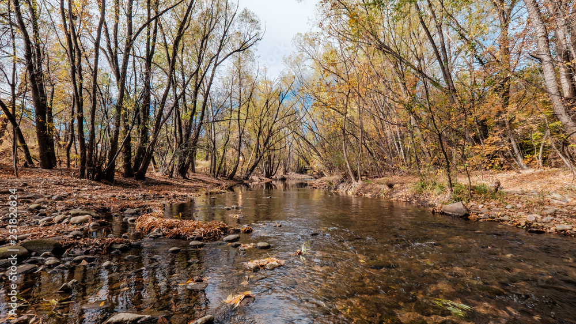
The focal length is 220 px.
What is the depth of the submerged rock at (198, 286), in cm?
273.8
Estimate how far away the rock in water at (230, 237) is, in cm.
459.0
